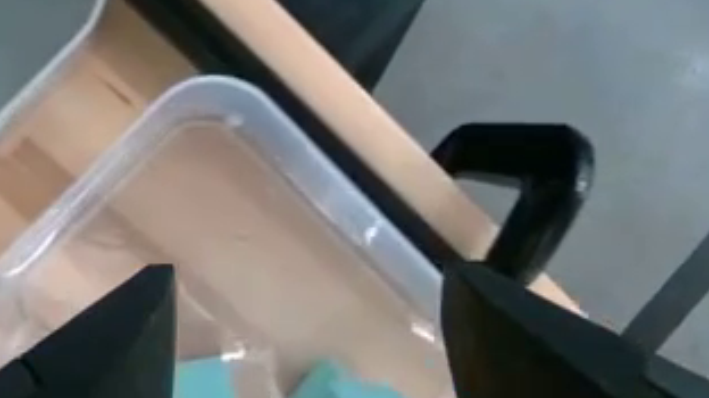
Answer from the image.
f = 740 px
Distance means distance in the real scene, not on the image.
Next, the distance between the spot at pixel (412, 64) and the spot at pixel (101, 353). Reply in plain English.
Answer: Looks like 1.159 meters.
The spot at pixel (412, 64) or the spot at pixel (226, 1): which one is nearer the camera? Reply in plain English.
Answer: The spot at pixel (226, 1) sits closer.
With the spot at pixel (5, 169) as zero, what's the depth of the spot at pixel (539, 144)? Reply in plain English.
Answer: My estimate is 0.046 meters.
I need to know which of the spot at pixel (223, 169) and the spot at pixel (101, 353) is farther from the camera. Reply in plain English.
Answer: My answer is the spot at pixel (223, 169).
What's the range from the camera to the spot at pixel (571, 346)? Reply in plain English.
Answer: Roughly 0.081 meters.
Length of the straight line joining the spot at pixel (5, 169) and the spot at pixel (539, 144)? Reply in plain English.
Answer: 0.235 meters or so.
